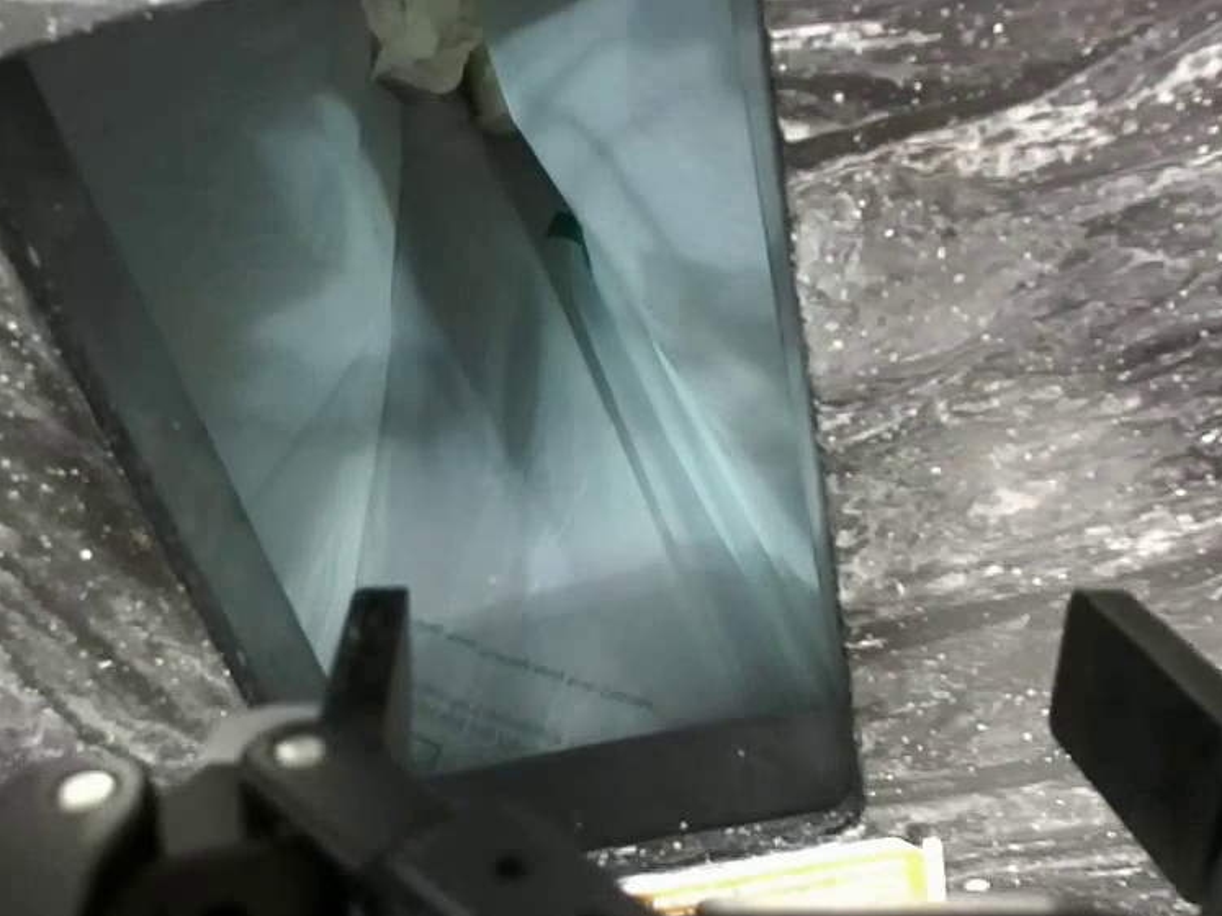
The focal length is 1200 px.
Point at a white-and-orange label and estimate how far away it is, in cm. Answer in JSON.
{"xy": [808, 875], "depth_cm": 33.7}
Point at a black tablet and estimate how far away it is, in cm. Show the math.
Location: (233, 236)
Edges: (113, 449), (807, 358)
Size in the image = √((807 − 113)² + (449 − 358)²) = 700 px
Actual size ≈ 14.6 cm
Distance from the camera = focal length × actual size ÷ size in the image = 1200 × 14.6 ÷ 700 = 25.0 cm
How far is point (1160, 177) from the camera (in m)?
0.22
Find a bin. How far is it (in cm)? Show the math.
Location: (146, 383)
Edges: (115, 452), (807, 357)
Size in the image = √((807 − 115)² + (452 − 357)²) = 698 px
Actual size ≈ 14.6 cm
Distance from the camera = focal length × actual size ÷ size in the image = 1200 × 14.6 ÷ 698 = 25.1 cm
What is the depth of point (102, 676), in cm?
29.2
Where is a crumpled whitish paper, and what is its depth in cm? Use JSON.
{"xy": [427, 15], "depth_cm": 20.5}
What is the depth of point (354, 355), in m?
0.24
